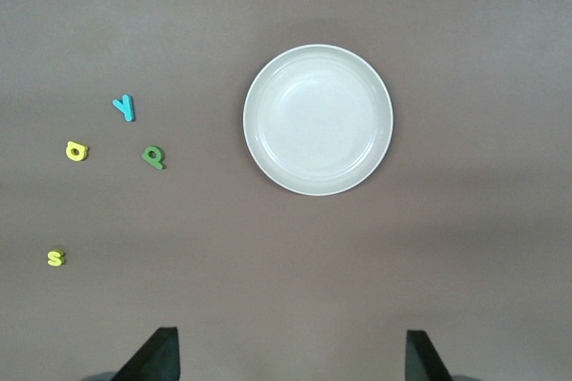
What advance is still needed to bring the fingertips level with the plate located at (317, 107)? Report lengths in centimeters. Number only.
37.8

